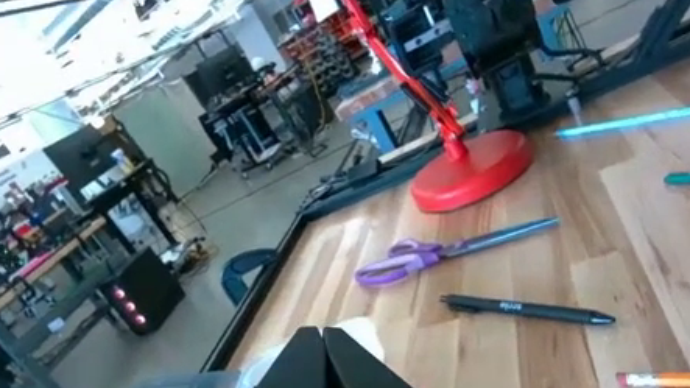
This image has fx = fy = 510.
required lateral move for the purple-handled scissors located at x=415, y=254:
right
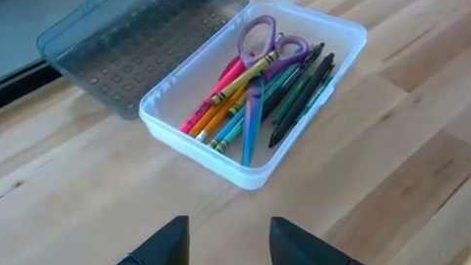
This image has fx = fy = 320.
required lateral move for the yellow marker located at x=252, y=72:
right
